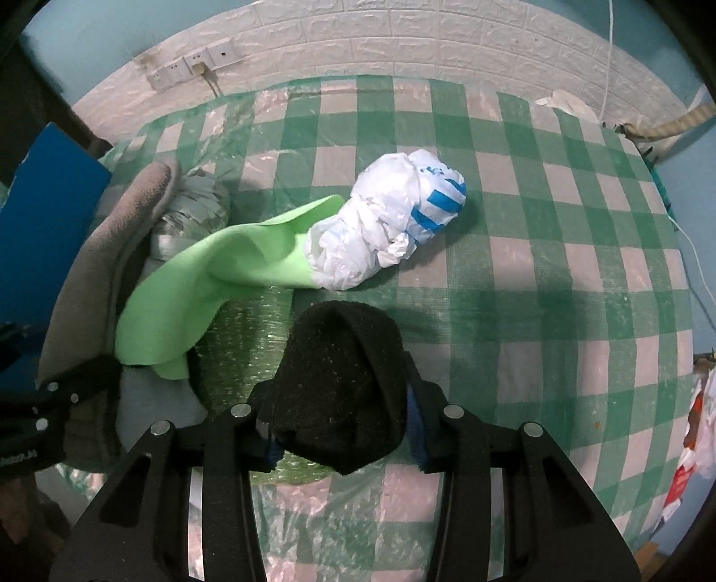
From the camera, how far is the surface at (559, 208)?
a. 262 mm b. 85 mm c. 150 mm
c. 150 mm
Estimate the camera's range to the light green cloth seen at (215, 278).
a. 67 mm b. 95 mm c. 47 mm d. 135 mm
d. 135 mm
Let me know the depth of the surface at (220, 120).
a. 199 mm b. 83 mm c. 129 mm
a. 199 mm
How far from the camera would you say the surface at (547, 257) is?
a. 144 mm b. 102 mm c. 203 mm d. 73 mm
a. 144 mm
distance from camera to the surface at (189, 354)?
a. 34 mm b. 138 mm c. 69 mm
b. 138 mm
